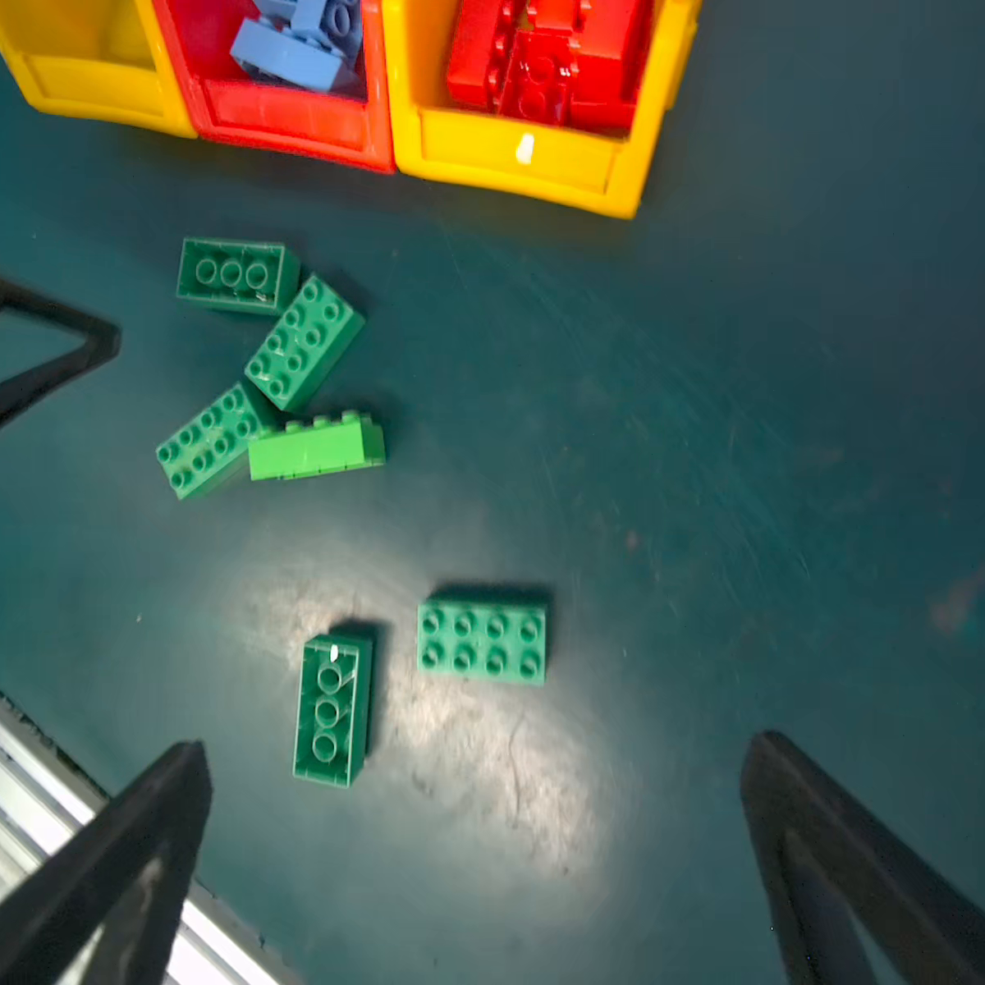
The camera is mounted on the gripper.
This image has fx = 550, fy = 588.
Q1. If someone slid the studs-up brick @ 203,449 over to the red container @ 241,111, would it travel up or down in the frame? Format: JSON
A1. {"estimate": "up"}

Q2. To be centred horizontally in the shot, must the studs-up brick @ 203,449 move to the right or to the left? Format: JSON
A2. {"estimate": "right"}

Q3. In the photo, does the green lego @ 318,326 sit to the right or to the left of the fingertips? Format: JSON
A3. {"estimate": "left"}

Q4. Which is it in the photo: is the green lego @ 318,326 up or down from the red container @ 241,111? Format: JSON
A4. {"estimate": "down"}

